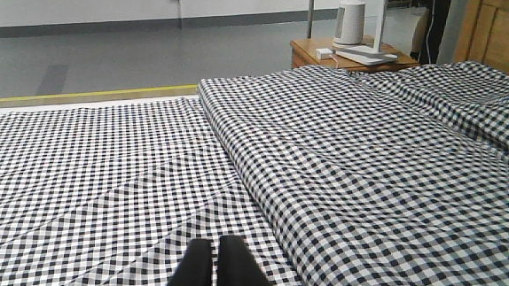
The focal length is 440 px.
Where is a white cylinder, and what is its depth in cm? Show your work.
Location: (352, 10)
Edges: (337, 20), (362, 24)
Span in the image = √((362 − 337)² + (24 − 20)²) = 25 px
Actual span ≈ 11.0 cm
Depth = focal length × actual span / span in the image = 440 × 11.0 / 25 = 193.6 cm
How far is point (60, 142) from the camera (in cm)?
119.7
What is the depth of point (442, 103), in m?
1.189
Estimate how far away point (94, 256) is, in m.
0.780
